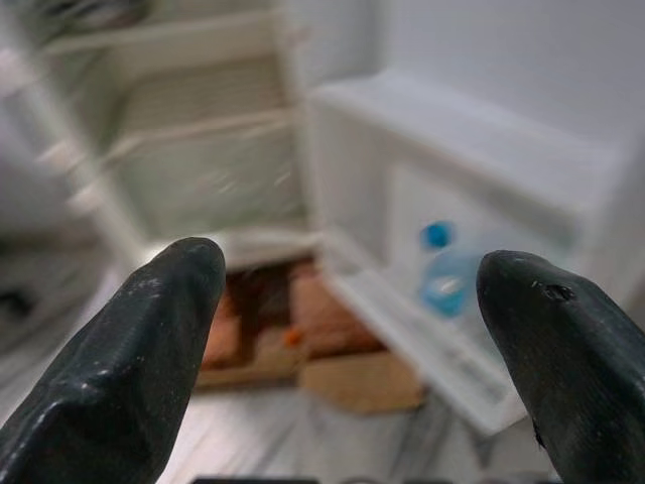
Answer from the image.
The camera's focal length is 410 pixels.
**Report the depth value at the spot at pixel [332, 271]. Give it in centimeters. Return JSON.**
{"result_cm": 68.7}

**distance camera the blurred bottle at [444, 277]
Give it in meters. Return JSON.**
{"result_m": 0.470}

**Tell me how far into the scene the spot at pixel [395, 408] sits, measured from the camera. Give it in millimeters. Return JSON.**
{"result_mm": 825}

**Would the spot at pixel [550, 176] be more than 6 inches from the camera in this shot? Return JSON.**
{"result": true}

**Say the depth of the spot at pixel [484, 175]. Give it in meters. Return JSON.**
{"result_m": 0.334}

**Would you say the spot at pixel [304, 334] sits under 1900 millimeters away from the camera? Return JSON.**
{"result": true}

